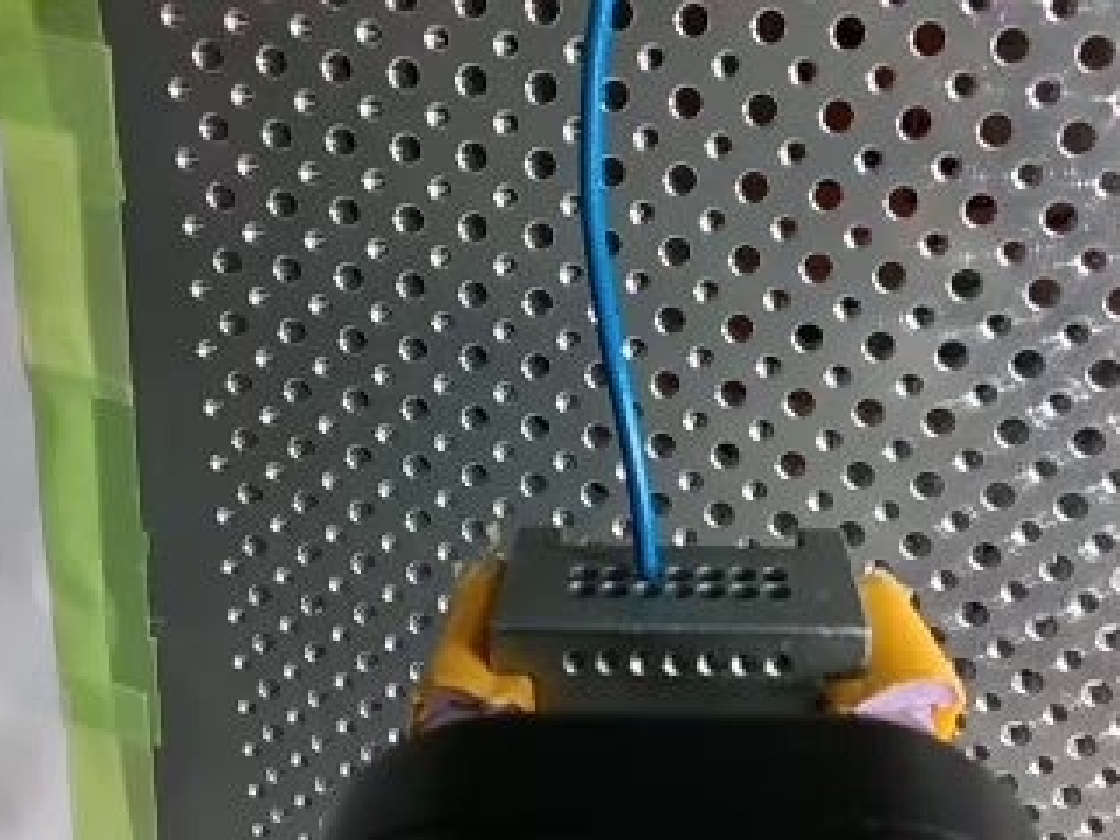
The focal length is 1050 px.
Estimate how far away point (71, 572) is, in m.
0.39
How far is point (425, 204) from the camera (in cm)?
30.7
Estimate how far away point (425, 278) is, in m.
0.32
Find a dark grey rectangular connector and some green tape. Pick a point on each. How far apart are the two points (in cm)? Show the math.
Dark grey rectangular connector: at (715, 638), depth ~ 11.1 cm
Green tape: at (36, 57), depth ~ 31.4 cm
Offset across the image ~ 23.6 cm
Depth offset = 31.4 - 11.1 = 20.3 cm
Distance = sqrt(offset across the image**2 + depth offset**2) = sqrt(23.6**2 + 20.3**2) = 31.1 cm
